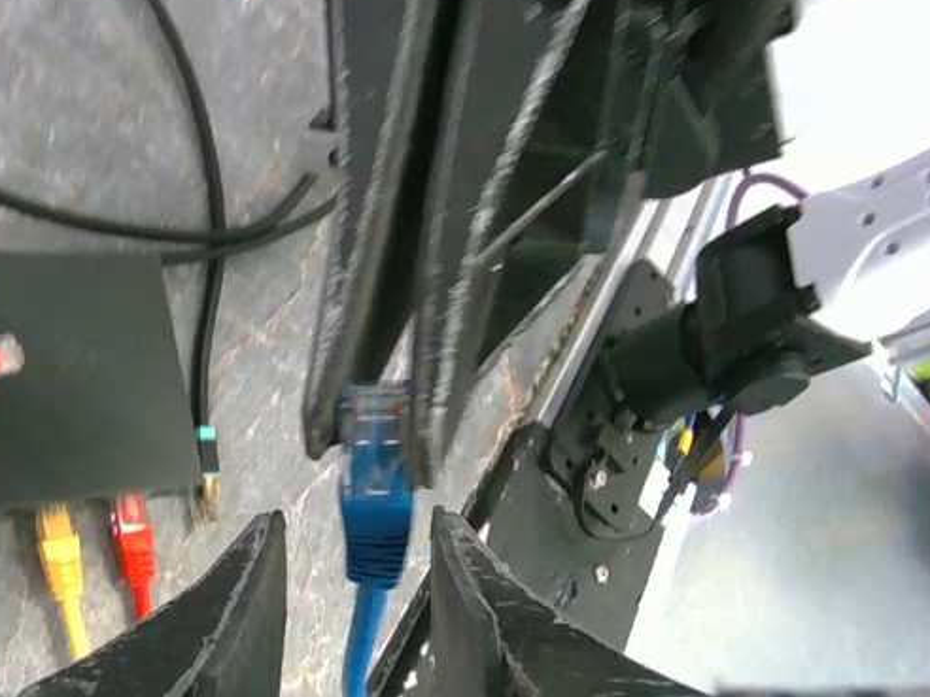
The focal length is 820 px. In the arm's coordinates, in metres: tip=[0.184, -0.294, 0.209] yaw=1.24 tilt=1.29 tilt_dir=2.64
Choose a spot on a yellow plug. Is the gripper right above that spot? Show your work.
Yellow plug: pixel (59, 539)
Spot straight below the gripper: (359, 529)
Gap right in the picture ~ -0.021 m
Gap up in the picture ~ 0.034 m
Picture right, in the arm's axes = (cos(yaw), sin(yaw)) = (cos(1.24), sin(1.24)) = (0.325, 0.946)
Picture up, in the arm's axes = (-sin(yaw), cos(yaw)) = (-0.946, 0.325)
Move = gap right * picture right + gap up * picture up = -0.021 * (0.325, 0.946) + 0.034 * (-0.946, 0.325) = (-0.039, -0.009) m
New position = tip + move = (0.184, -0.294) + (-0.039, -0.009) = (0.145, -0.303) m
Length of the move = sqrt((-0.039)**2 + (-0.009)**2) = 0.040 m
Lined up (within 0.02 m)? 0.040 >= 0.02, so no
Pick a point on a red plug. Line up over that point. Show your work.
Red plug: pixel (131, 527)
Spot straight below the gripper: (359, 529)
Gap right in the picture ~ 0.005 m, ignoring height (the point only appears left of the landing spot because of the viewpoint)
Gap up in the picture ~ 0.042 m
Picture right, in the arm's axes = (cos(yaw), sin(yaw)) = (cos(1.24), sin(1.24)) = (0.325, 0.946)
Picture up, in the arm's axes = (-sin(yaw), cos(yaw)) = (-0.946, 0.325)
Move = gap right * picture right + gap up * picture up = 0.005 * (0.325, 0.946) + 0.042 * (-0.946, 0.325) = (-0.038, 0.018) m
New position = tip + move = (0.184, -0.294) + (-0.038, 0.018) = (0.146, -0.276) m
Length of the move = sqrt((-0.038)**2 + 0.018**2) = 0.042 m
Lined up already (within 0.02 m)? 0.042 >= 0.02, so no
